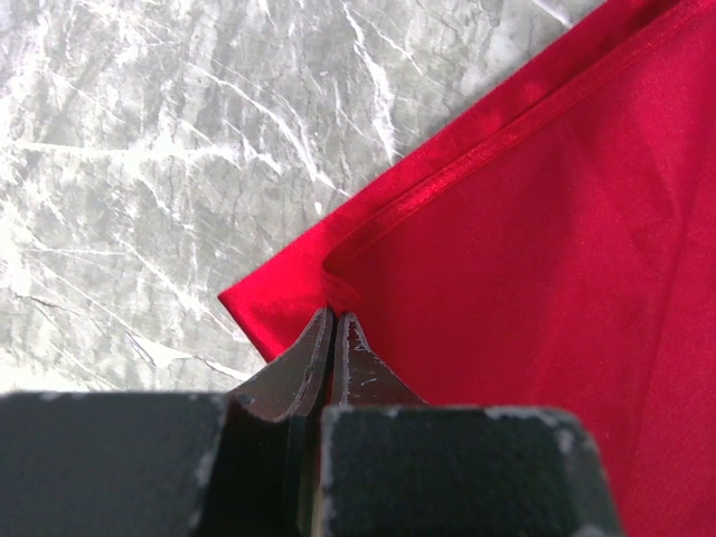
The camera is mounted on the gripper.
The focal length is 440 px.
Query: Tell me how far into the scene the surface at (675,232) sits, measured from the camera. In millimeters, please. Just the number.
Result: 161
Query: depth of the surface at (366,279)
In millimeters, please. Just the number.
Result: 177
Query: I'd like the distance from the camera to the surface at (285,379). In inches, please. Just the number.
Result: 3.5
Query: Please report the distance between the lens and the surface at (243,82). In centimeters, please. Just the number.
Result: 18.7
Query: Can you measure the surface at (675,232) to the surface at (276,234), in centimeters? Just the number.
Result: 15.4
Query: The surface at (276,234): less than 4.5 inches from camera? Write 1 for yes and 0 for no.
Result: 0
